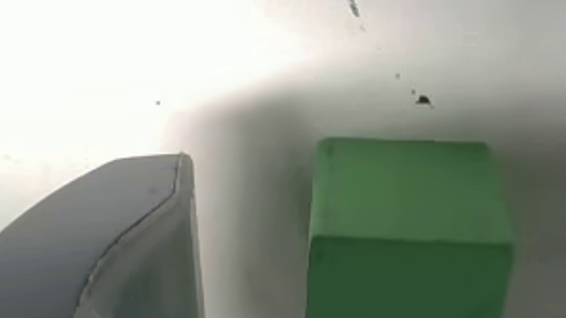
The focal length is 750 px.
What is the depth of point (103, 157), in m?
0.195
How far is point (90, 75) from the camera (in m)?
0.182
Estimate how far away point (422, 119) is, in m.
0.173
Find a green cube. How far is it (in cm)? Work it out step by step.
Position in the image: (408, 229)
Endpoints: (309, 253), (510, 265)
Apparent size = √((510 - 309)² + (265 - 253)²) = 201 px
True size ≈ 4.0 cm
Depth = focal length × true size / apparent size = 750 × 4.0 / 201 = 14.9 cm
